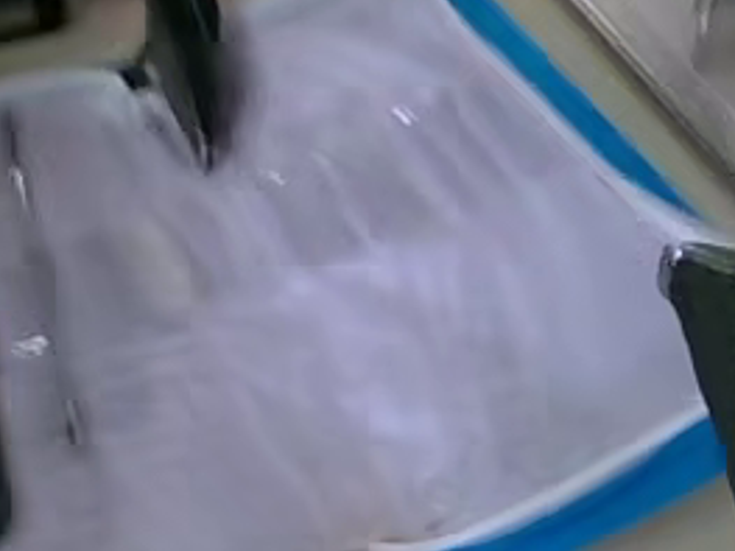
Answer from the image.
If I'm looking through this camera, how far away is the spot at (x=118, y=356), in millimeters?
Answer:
214 millimeters or so.
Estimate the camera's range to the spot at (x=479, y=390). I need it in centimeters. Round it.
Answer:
About 22 centimeters from the camera.
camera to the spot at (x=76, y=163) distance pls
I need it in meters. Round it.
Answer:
Depth: 0.25 meters.
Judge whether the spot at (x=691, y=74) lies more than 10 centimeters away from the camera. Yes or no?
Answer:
Yes.
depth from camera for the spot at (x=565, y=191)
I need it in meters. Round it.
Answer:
I'd say 0.25 meters.
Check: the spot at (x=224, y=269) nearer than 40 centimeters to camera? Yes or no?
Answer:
Yes.
